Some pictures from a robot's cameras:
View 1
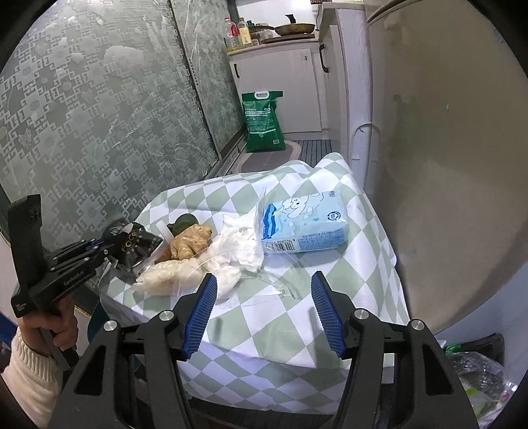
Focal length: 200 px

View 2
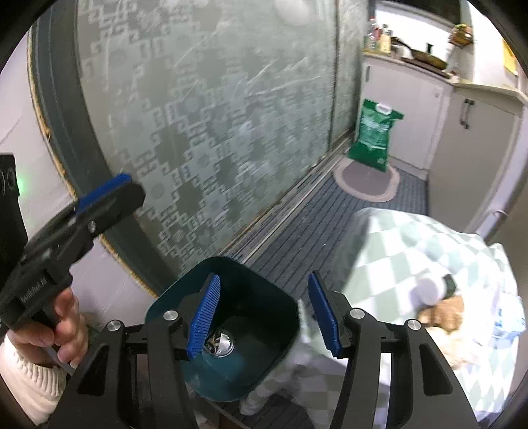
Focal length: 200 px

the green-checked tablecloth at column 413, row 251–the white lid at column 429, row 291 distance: 50 mm
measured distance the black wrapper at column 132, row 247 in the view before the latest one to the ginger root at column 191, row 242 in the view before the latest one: 69 mm
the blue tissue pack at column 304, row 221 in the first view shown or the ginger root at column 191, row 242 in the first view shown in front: the blue tissue pack
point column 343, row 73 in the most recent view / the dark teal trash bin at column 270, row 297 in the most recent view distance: 1090 mm
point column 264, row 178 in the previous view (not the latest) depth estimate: 243 mm
